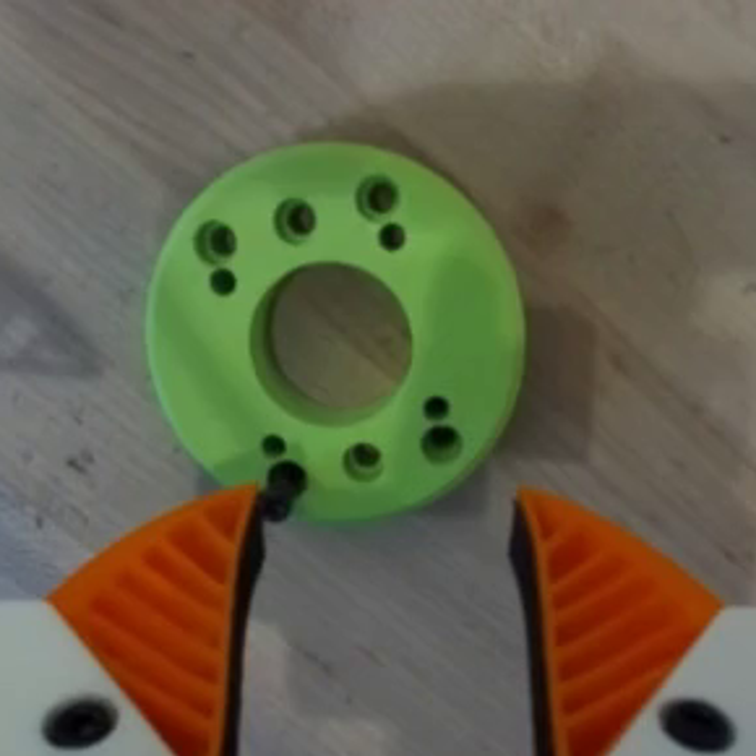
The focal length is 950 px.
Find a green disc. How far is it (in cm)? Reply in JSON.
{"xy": [324, 204], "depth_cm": 21.1}
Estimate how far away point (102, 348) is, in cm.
24.8
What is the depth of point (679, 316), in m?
0.232
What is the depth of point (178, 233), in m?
0.217
